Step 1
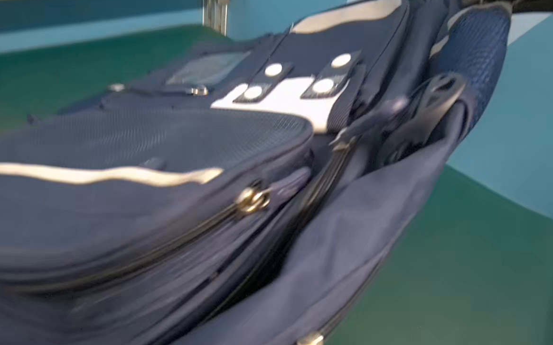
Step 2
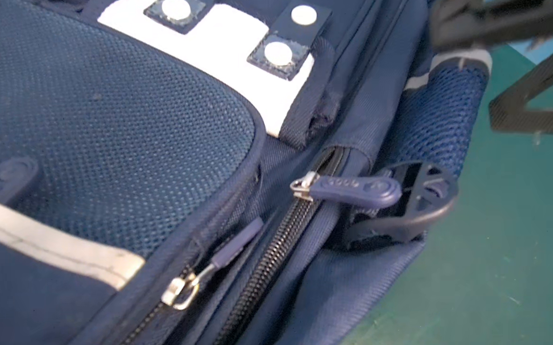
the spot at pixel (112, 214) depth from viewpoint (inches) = 4.2
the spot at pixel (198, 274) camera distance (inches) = 4.4
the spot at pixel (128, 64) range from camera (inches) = 5.9
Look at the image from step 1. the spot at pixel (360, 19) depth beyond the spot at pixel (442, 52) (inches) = 3.8
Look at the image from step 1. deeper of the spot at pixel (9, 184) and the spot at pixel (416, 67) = spot at pixel (416, 67)
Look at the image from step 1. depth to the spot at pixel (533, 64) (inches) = 15.5
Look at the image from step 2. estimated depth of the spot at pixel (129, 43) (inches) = 6.3
